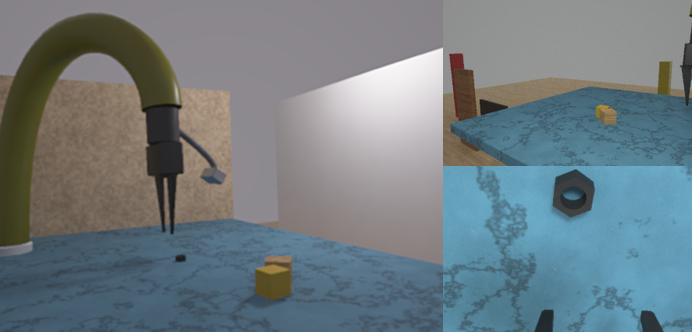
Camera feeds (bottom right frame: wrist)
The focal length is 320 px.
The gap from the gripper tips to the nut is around 5.8 cm.
